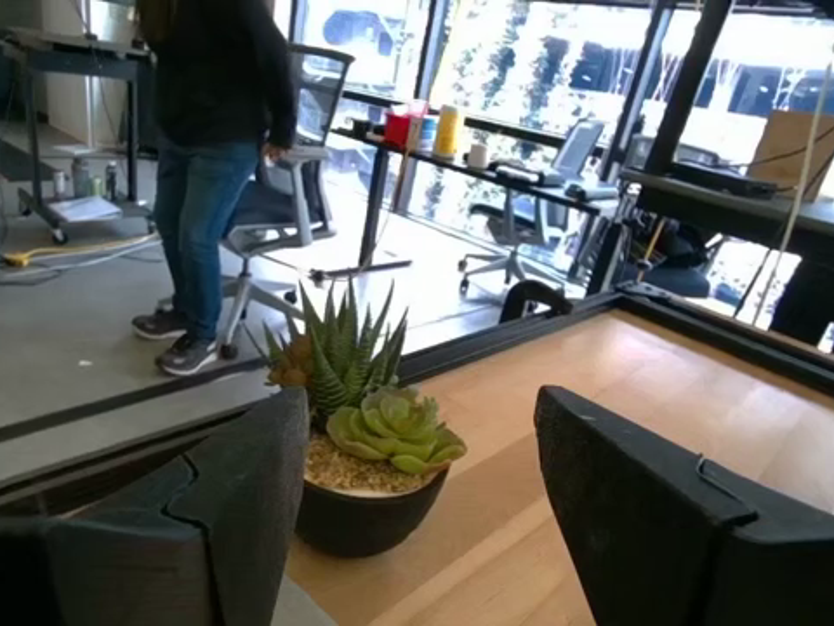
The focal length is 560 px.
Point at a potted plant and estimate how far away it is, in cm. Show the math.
Location: (384, 449)
Opposite edges: (346, 297), (391, 546)
Size in pixels = sqrt((391 - 346)**2 + (546 - 297)**2) = 253 px
Physical size ~ 14.4 cm
Depth = focal length * physical size / size in pixels = 560 * 14.4 / 253 = 31.9 cm
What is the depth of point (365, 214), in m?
3.381
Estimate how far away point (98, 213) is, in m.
3.163
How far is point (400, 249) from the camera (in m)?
3.647
